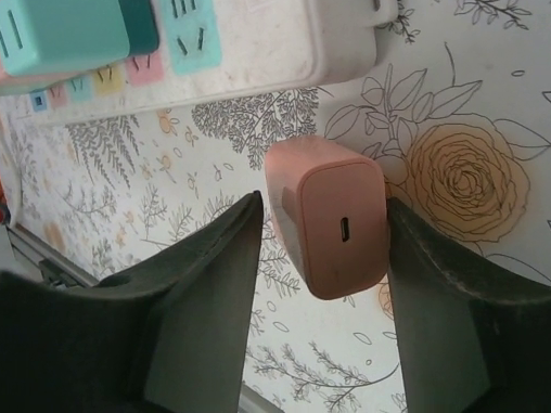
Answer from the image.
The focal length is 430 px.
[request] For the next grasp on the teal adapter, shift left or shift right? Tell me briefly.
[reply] Looks like left.
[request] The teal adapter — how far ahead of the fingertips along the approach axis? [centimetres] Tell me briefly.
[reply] The teal adapter: 4.0 centimetres.
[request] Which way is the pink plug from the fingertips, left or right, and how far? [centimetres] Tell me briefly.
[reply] Maybe 0.3 centimetres to the right.
